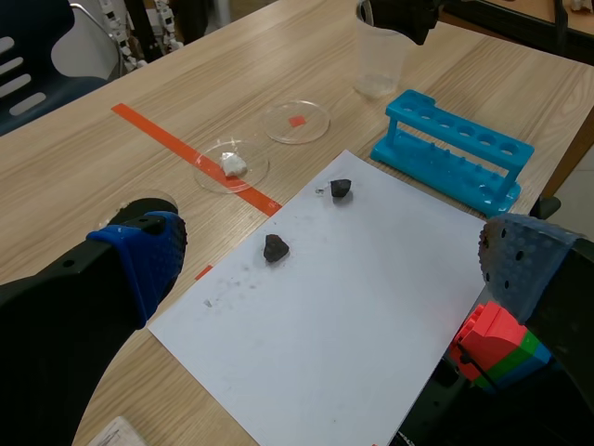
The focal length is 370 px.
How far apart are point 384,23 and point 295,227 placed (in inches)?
9.00

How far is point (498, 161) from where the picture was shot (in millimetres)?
342

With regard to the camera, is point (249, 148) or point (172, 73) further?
point (172, 73)

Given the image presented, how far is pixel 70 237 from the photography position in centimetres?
38.2

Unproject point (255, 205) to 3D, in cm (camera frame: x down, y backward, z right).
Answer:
(-2.6, -40.5, -4.9)

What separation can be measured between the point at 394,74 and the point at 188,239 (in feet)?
1.19

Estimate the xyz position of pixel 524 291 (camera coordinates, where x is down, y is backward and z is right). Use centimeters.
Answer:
(1.6, -9.1, 5.7)

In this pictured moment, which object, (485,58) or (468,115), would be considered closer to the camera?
(468,115)

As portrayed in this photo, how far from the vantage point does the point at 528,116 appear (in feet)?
1.64

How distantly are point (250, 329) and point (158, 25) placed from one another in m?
2.08

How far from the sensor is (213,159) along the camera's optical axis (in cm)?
45.3

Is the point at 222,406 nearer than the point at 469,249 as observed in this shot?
Yes

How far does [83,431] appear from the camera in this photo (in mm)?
270

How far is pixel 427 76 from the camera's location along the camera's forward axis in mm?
564

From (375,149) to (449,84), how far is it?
0.22 m

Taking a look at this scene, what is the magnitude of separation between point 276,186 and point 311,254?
10.3cm

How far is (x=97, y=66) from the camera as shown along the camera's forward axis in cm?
175.3

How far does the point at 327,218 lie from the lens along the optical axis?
39.1 centimetres

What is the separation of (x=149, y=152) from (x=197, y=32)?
2.11 m

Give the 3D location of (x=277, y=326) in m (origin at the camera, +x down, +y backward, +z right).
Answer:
(0.084, -0.318, -0.020)

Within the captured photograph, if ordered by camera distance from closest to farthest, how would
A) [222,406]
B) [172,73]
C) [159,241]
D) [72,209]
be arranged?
[159,241], [222,406], [72,209], [172,73]

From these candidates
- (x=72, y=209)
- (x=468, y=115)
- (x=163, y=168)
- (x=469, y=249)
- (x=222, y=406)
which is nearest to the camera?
(x=222, y=406)

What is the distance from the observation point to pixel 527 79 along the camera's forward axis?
55.6 cm
